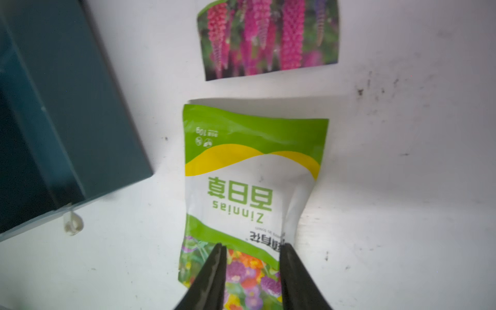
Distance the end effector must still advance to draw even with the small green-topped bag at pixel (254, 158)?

Around 56 mm

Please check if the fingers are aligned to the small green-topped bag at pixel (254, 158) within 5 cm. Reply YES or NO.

YES

